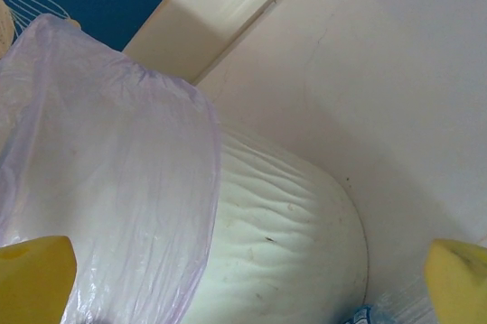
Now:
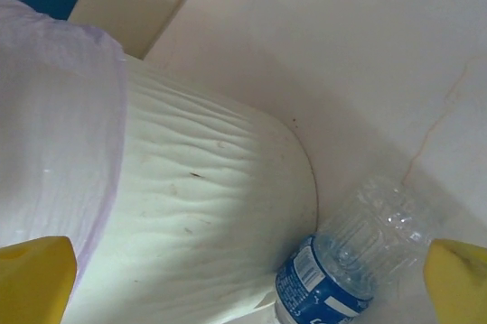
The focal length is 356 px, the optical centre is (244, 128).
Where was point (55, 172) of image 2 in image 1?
[162, 239]
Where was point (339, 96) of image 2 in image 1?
[399, 163]
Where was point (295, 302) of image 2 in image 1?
out of view
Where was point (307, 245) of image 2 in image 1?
[363, 317]
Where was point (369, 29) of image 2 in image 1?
[435, 101]
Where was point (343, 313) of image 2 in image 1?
out of view
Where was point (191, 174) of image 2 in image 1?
[266, 239]
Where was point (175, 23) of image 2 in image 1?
[227, 61]
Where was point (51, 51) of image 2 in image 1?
[161, 113]
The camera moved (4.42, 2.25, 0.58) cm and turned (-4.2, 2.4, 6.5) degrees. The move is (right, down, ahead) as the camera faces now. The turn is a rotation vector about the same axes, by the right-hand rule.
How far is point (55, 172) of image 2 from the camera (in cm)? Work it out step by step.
Match in image 1: (162, 239)
Lens distortion: small
With the camera's turn undone = (162, 239) rotated by (4.2, -2.4, -6.5) degrees = (160, 221)
Parallax in x = 160 - 55 = 105 px
Pixels from centre = 160 - 244 = -84 px
Depth = (focal length * move right - pixels from centre * move ahead) / parallax = (356 * 4.42 - (-84) * 0.58) / 105 = (1573.52 - (-48.72)) / 105 = 1622.24 / 105 = 15.4 cm
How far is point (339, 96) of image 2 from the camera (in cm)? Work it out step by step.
Match in image 1: (399, 163)
Lens distortion: small
With the camera's turn undone = (399, 163) rotated by (4.2, -2.4, -6.5) degrees = (383, 120)
Parallax in x = 383 - 339 = 44 px
Pixels from centre = 383 - 244 = 139 px
Depth = (focal length * move right - pixels from centre * move ahead) / parallax = (356 * 4.42 - 139 * 0.58) / 44 = (1573.52 - 80.62) / 44 = 1492.9 / 44 = 33.9 cm
